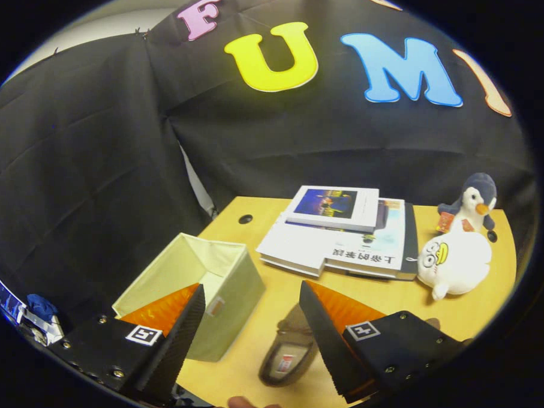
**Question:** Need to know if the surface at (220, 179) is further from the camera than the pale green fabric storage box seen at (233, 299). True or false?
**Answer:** true

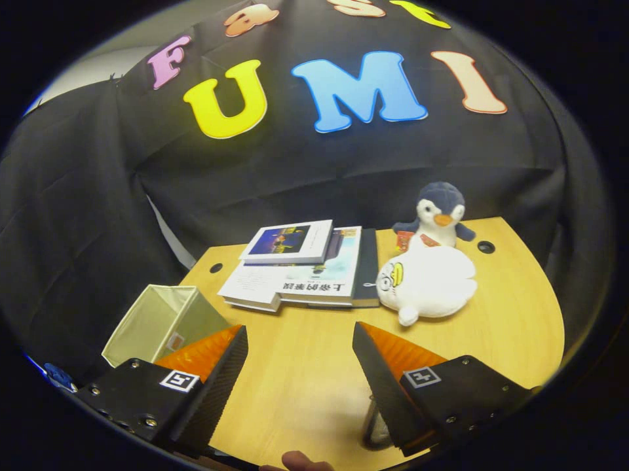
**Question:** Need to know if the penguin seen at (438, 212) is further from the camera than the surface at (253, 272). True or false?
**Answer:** false

